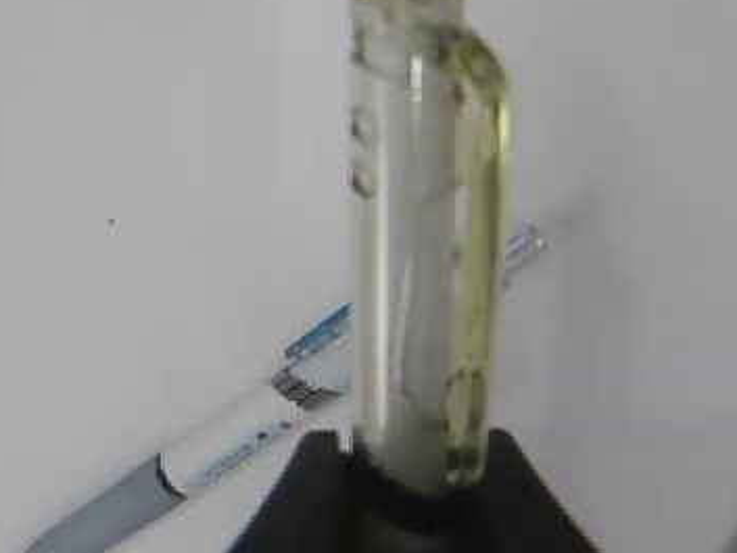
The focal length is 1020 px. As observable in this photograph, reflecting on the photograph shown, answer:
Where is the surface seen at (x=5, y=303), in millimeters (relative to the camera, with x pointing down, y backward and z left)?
(6, -239, 83)

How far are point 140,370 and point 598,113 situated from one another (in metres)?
0.115

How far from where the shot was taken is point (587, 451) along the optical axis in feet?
0.709

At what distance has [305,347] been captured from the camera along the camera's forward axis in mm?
220

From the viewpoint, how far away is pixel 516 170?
211 mm

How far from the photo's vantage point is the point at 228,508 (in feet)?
0.769

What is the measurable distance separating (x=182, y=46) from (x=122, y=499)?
100mm

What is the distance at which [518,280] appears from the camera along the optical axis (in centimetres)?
21.4

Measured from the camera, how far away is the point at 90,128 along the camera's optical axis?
0.228 meters

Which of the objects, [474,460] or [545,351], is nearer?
[474,460]

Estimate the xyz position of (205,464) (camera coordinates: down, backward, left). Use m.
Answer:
(0.040, -0.224, 0.035)

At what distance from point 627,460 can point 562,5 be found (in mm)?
95

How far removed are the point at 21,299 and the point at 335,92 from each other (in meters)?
0.087

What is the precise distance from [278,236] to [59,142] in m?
0.054

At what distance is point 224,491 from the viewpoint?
0.234 meters

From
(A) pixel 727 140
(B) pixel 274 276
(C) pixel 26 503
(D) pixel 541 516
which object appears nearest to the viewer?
(D) pixel 541 516

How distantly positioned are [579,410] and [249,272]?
0.077 metres

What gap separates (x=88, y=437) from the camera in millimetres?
239

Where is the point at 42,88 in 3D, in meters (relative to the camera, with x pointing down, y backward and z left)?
(-0.042, -0.229, 0.072)

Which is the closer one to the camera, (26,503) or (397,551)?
(397,551)

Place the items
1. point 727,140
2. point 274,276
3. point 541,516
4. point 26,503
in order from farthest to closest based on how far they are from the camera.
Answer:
point 26,503 > point 274,276 > point 727,140 > point 541,516

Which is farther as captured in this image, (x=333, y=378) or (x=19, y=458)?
(x=19, y=458)

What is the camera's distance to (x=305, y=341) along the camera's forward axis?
221mm
